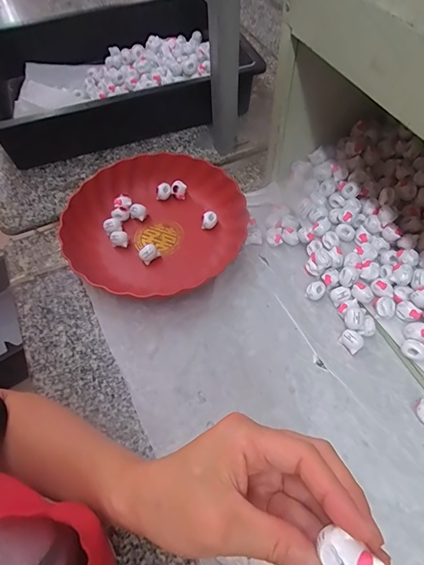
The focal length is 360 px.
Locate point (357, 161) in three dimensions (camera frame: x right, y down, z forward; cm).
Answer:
(20.4, -17.0, 50.7)

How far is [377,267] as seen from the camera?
45.6cm

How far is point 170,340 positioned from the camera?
0.448 metres

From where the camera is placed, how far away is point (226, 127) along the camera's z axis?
23.03 inches

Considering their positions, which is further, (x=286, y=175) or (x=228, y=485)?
(x=286, y=175)

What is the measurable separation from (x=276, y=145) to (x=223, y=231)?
141 mm

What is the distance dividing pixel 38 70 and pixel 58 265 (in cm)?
50.5

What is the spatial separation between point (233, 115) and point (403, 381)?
1.467ft

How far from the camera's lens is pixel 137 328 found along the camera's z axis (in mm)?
463

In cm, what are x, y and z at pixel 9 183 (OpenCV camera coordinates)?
(-33.6, -16.4, 60.6)

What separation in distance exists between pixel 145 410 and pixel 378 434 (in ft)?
0.820

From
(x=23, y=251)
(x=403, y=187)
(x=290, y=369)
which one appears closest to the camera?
(x=290, y=369)

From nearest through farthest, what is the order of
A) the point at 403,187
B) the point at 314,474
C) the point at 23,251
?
1. the point at 314,474
2. the point at 403,187
3. the point at 23,251

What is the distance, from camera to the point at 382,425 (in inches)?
15.23

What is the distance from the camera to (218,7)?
426 mm

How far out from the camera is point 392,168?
511 millimetres

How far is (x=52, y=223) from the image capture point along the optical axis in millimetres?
564

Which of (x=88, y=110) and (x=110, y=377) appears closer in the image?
(x=110, y=377)

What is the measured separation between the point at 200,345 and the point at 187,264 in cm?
12.6

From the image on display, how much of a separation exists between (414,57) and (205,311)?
0.326m

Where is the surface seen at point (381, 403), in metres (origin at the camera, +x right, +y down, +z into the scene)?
(0.185, 0.132, 0.399)

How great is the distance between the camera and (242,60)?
1.898ft
